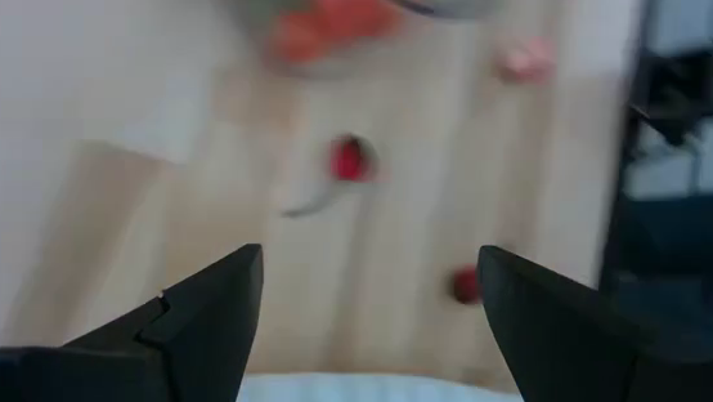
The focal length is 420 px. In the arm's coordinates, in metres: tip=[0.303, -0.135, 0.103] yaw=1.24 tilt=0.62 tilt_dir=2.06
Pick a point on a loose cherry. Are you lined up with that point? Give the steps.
Loose cherry: pixel (350, 161)
Spot straight below the gripper: (266, 247)
Offset right in the picture: about 0.036 m
Offset up in the picture: about 0.041 m
Picture right, in the arm's axes = (cos(yaw), sin(yaw)) = (cos(1.24), sin(1.24)) = (0.325, 0.946)
Picture up, in the arm's axes = (-sin(yaw), cos(yaw)) = (-0.946, 0.325)
Move = offset right * picture right + offset up * picture up = 0.036 * (0.325, 0.946) + 0.041 * (-0.946, 0.325) = (-0.027, 0.047) m
New position = tip + move = (0.303, -0.135) + (-0.027, 0.047) = (0.276, -0.088) m
Length of the move = sqrt((-0.027)^2 + 0.047^2) = 0.054 m
Lined up (within 0.02 m)? 0.054 >= 0.02, so no
